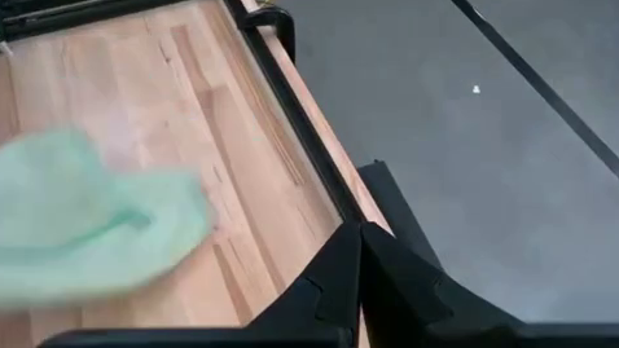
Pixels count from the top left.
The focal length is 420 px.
Question: Does point (356, 18) fall at a range of less than 400cm from the camera? Write 1 for yes and 0 for no.
Answer: 1

Question: What depth would a depth sensor at the camera report for point (500, 61)? A rough figure will do.
Answer: Roughly 190cm from the viewpoint.

Question: Please give distance of point (48, 23) from point (584, 283). A rough figure will do.
Answer: 160cm or so.

Question: Let me know the depth of point (180, 135). A rough figure will do.
Answer: Point (180, 135) sits about 53cm away.

Question: Do you think point (552, 26) or point (48, 23) is closer to the camera?
Answer: It's point (48, 23).

Question: What is the direct line distance between point (500, 61) and point (552, 26)? A rough figure will do.
Answer: The distance is about 43cm.

Question: Judging from the image, how far is point (180, 135) from point (356, 18)? A rough figure will do.
Answer: I get 169cm.

Question: Distance of point (584, 283) from the lens? A rough figure will do.
Answer: Depth: 136cm.

